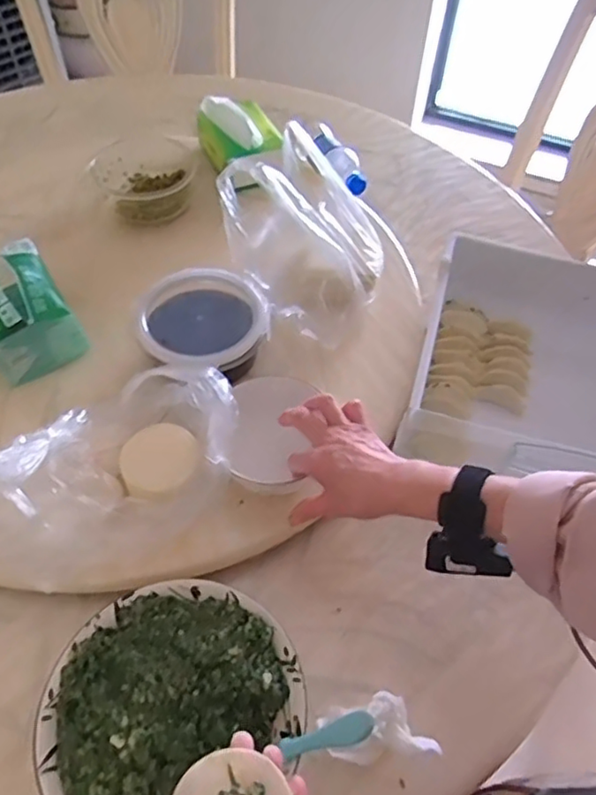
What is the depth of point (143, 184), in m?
0.858
